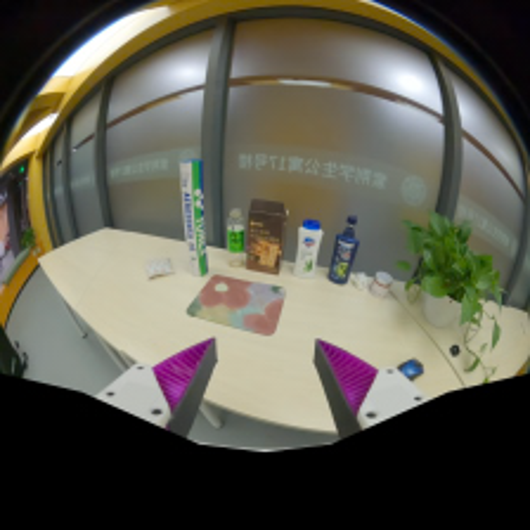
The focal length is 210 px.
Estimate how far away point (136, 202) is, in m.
1.026
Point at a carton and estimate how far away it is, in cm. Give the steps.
Location: (266, 237)
Endpoints: (250, 235), (283, 238)
Apparent size = √((283 − 250)² + (238 − 235)²) = 33 px
Physical size ≈ 10.9 cm
Depth = focal length × physical size ÷ apparent size = 210 × 10.9 ÷ 33 = 69.4 cm
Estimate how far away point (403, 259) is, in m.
0.765
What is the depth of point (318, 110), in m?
0.585
